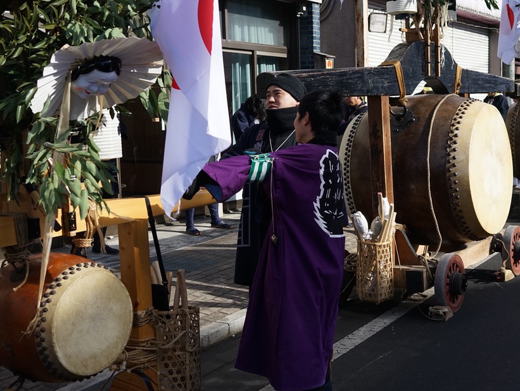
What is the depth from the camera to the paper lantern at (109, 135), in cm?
337.9
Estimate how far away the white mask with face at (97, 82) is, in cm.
292.8
